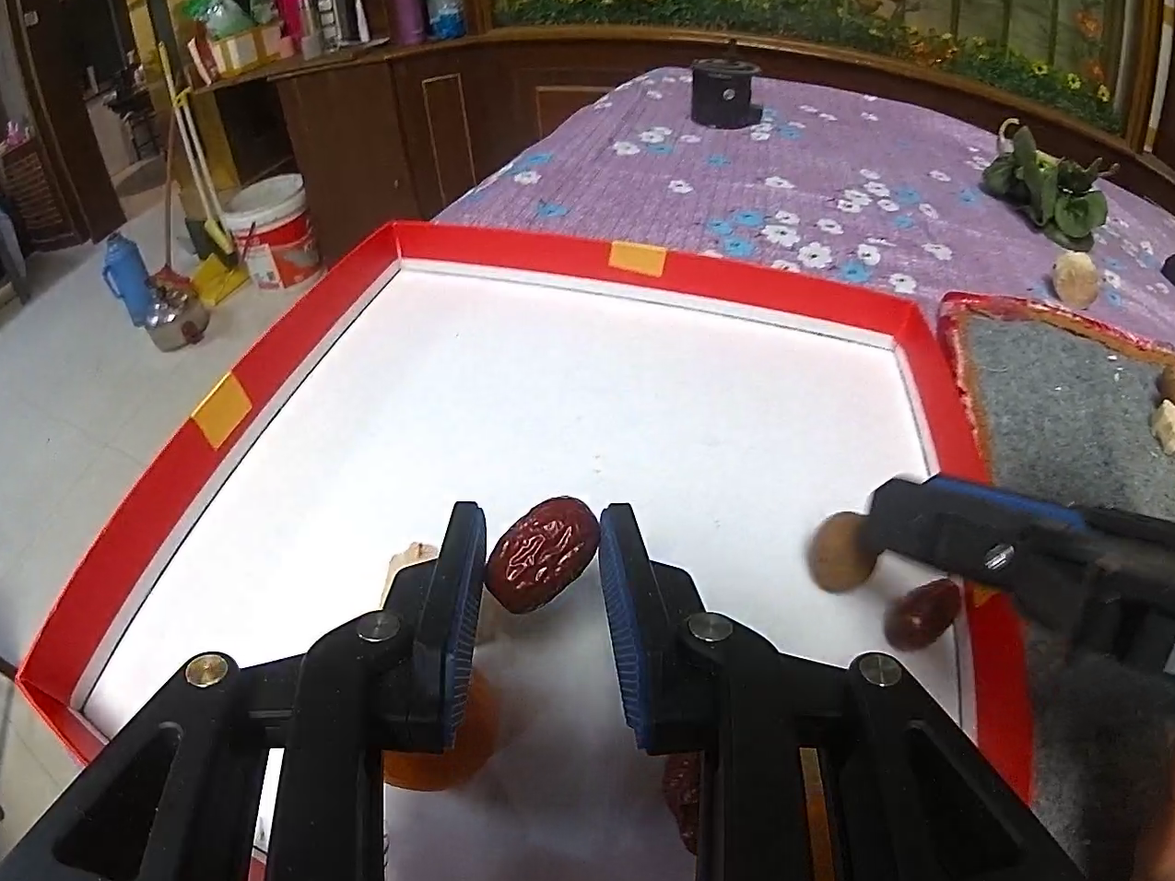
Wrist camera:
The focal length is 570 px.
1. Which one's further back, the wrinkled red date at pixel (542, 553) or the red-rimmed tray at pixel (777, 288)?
red-rimmed tray
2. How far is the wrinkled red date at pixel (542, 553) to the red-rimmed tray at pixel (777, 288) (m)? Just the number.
0.182
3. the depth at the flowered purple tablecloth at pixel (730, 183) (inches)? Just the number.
15.1
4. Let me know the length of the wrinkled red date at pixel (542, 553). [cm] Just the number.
2.8
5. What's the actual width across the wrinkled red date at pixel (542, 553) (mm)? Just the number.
18
